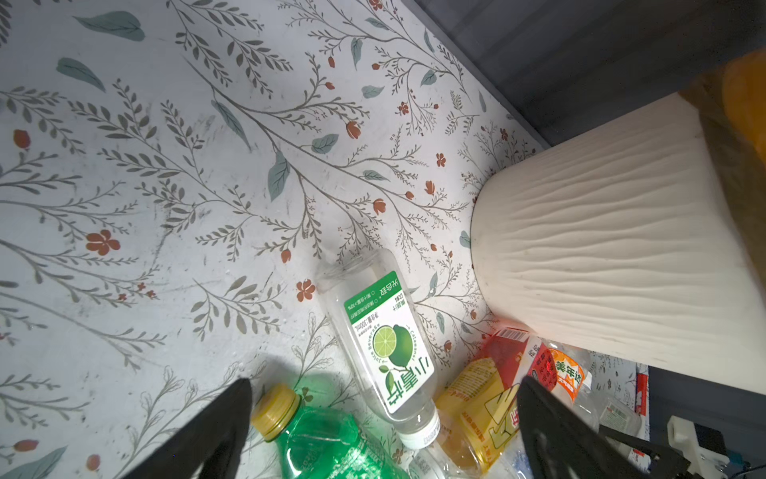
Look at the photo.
Your fingertips get to the green bottle at (323, 439) if you move the hand 1.6 in left, 4.6 in down and 2.0 in forward.
Looking down the gripper's axis, the fingertips are behind the lime-label bottle at (385, 344) by 3.8 in.
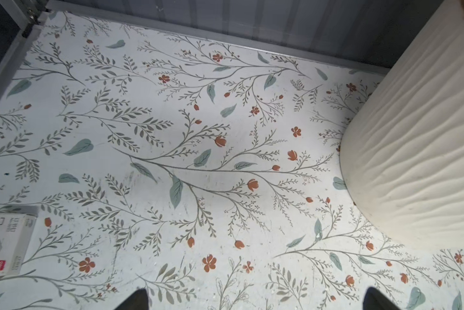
Looking down the gripper's axis, the fingertips are behind the small white box at (8, 242) by 4.2 in.
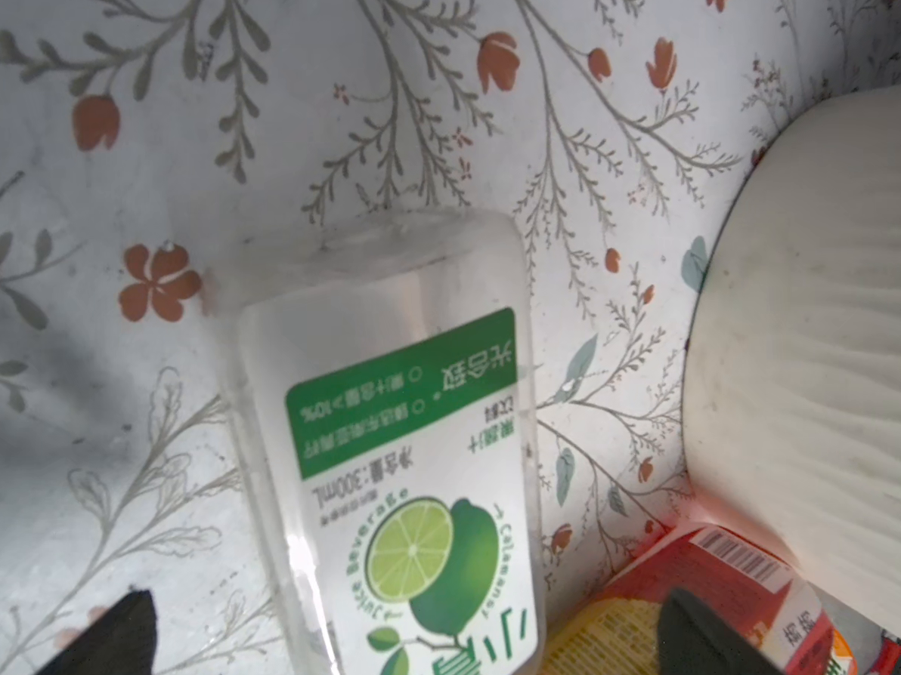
Looking down the gripper's axis, the fingertips are behind the lime-label bottle at (408, 473) by 0.8 in.
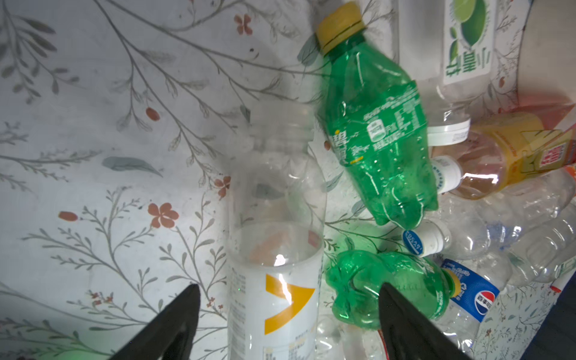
Looking down the gripper's axis, the fingertips are behind the yellow chevron at (301, 298) by 0.7 in.
